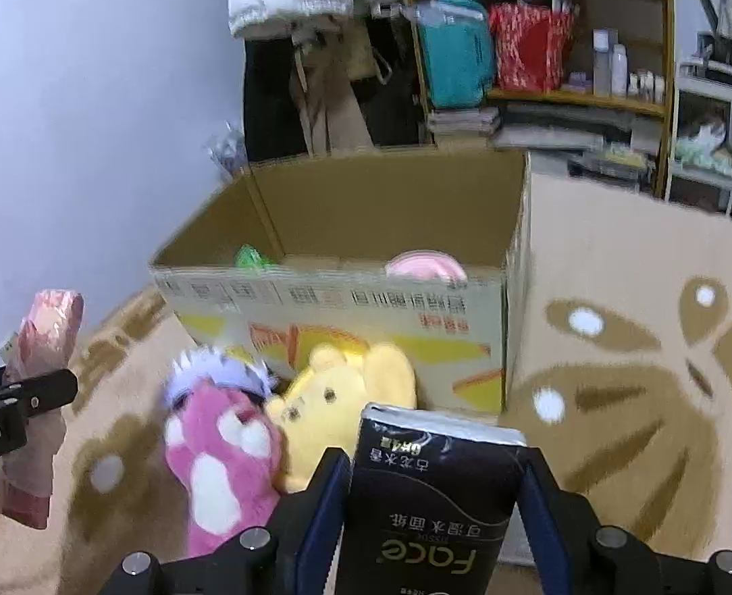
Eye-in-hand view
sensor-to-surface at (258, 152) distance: 1.182 m
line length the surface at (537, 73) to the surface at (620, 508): 1.075 m
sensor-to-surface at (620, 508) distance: 0.173 m
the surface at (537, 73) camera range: 0.918 m
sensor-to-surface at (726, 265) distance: 0.297 m
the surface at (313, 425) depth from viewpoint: 0.211 m
